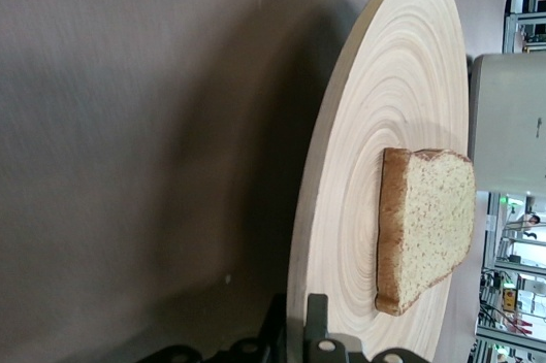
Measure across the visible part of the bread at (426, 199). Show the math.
Real span: about 9.7 cm
Opposite edges: (422, 292), (429, 149)
Span in pixels = sqrt((429 - 422)^2 + (292 - 149)^2) = 143 px
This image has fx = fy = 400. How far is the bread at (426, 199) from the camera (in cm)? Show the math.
Distance = focal length * real span / span in pixels = 400 * 9.7 / 143 = 27.1 cm
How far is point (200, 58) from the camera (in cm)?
15.0
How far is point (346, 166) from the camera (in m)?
0.191
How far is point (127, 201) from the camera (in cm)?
12.9
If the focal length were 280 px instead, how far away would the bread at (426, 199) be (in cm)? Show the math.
Distance = focal length * real span / span in pixels = 280 * 9.7 / 143 = 19.0 cm
